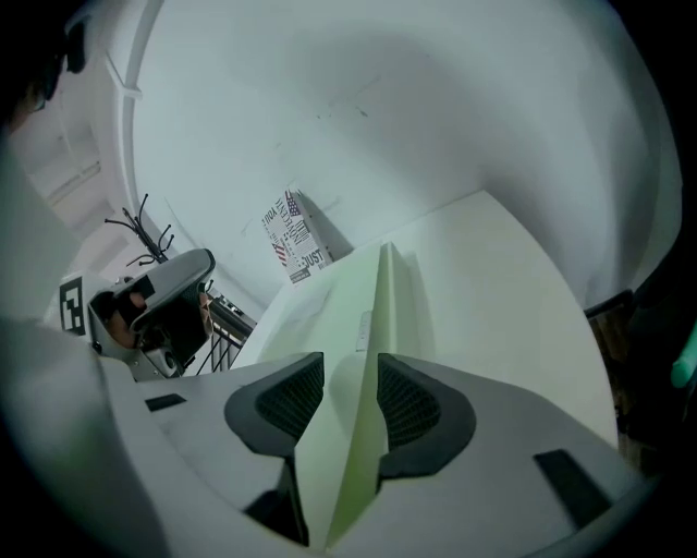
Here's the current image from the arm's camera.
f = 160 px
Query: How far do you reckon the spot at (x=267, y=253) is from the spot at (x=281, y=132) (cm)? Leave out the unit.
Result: 43.5
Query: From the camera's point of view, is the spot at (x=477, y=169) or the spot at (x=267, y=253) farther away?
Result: spot at (x=267, y=253)
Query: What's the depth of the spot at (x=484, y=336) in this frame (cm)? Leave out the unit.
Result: 13.2
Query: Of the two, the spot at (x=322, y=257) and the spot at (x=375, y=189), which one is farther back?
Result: spot at (x=322, y=257)
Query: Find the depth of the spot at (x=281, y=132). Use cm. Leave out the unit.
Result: 30.2
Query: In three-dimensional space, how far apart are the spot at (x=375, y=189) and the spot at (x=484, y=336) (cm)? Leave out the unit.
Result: 33.7
